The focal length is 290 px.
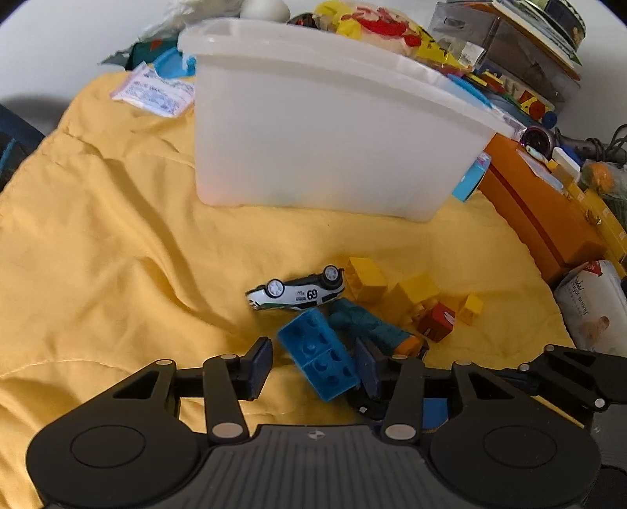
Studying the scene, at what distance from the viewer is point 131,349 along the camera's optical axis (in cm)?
13.8

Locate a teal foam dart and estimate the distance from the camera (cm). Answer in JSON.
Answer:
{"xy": [372, 327], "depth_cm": 16.7}

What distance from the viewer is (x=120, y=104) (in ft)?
0.86

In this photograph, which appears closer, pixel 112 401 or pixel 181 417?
pixel 112 401

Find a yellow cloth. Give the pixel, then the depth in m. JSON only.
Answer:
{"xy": [97, 254], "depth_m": 0.160}

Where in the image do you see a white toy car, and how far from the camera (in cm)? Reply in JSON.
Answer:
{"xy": [298, 291], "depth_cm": 17.2}

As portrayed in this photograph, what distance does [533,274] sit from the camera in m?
0.29

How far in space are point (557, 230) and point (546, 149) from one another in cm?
23.6

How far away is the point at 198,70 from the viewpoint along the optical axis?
5.26 inches

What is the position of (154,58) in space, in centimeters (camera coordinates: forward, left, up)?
(32.9, 26.4, 36.6)

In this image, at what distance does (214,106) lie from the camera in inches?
6.10

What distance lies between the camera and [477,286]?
251 mm

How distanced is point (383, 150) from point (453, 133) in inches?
2.45

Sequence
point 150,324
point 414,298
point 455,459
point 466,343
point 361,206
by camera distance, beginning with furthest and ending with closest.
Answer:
point 361,206
point 466,343
point 414,298
point 150,324
point 455,459

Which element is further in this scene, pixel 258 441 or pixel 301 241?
pixel 301 241

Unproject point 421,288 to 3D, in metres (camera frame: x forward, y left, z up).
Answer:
(0.190, -0.074, -0.007)

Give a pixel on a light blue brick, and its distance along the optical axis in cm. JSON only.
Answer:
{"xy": [319, 358], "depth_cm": 14.8}

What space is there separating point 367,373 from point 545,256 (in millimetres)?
348

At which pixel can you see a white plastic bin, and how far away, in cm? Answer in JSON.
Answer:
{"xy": [332, 129], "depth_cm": 18.4}

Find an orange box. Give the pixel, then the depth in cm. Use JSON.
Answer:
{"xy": [548, 208], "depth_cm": 28.8}

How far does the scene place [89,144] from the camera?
21.4 cm

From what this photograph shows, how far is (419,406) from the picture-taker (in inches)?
2.69

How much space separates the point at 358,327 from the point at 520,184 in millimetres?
356
